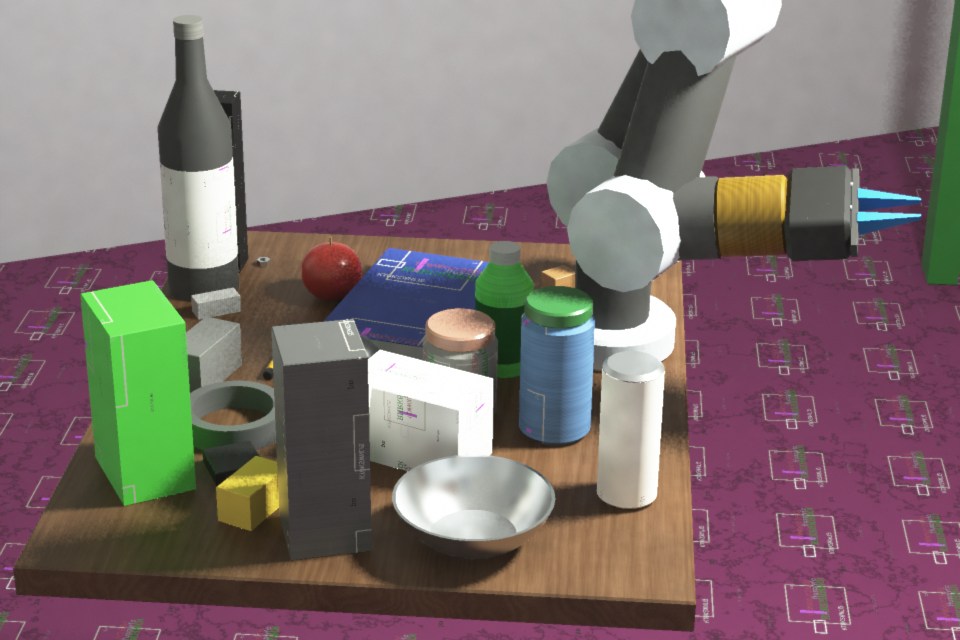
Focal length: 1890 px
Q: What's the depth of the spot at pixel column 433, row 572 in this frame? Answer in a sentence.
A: In this image, the depth of the spot at pixel column 433, row 572 is roughly 1.57 metres.
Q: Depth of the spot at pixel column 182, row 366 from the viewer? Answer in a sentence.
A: In this image, the depth of the spot at pixel column 182, row 366 is roughly 1.62 metres.
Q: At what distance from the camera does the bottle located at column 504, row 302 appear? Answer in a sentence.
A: The camera's distance to the bottle located at column 504, row 302 comes out to 1.84 metres.
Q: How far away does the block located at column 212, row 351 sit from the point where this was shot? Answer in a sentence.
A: The camera sees the block located at column 212, row 351 at a depth of 1.83 metres.
